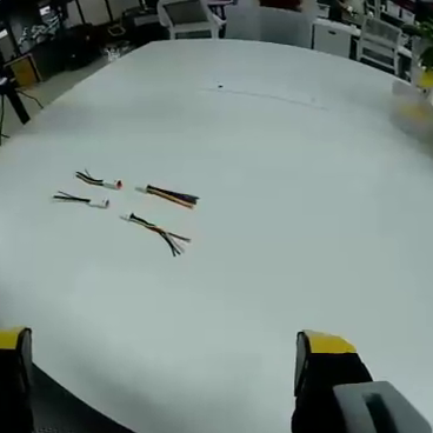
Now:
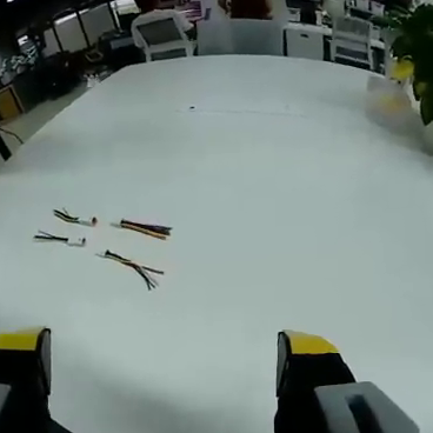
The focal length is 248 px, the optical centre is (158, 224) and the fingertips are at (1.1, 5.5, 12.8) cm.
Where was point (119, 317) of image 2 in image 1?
[141, 282]
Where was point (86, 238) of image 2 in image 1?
[110, 200]
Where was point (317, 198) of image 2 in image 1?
[339, 189]
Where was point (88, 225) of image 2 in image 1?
[113, 188]
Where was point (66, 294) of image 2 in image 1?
[85, 256]
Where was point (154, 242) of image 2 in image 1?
[181, 210]
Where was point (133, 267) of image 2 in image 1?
[158, 232]
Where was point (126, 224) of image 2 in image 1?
[152, 190]
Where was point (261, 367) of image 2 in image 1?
[279, 356]
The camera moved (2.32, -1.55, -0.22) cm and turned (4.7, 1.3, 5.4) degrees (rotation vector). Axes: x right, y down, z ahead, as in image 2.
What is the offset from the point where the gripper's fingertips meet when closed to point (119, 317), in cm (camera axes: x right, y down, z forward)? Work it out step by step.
Same point in image 1: (141, 282)
Lens distortion: too large to triangulate
Depth ≈ 23.8 cm
Right of the camera ≈ -3.9 cm
Down from the camera ≈ 9.5 cm
Offset = (right, down, depth) - fingertips = (-3.9, 9.5, 23.8) - (1.1, 5.5, 12.8) = (-5.0, 4.0, 11.0) cm
If I closed now, would that point be between the fingertips? no
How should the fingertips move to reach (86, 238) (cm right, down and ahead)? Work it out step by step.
Same point in image 1: (110, 200)
Lens distortion: too large to triangulate
Depth ≈ 32.3 cm
Right of the camera ≈ -9.6 cm
Down from the camera ≈ 1.9 cm
Offset = (right, down, depth) - fingertips = (-9.6, 1.9, 32.3) - (1.1, 5.5, 12.8) = (-10.7, -3.6, 19.5) cm
If I closed now, would that point be between the fingertips? no
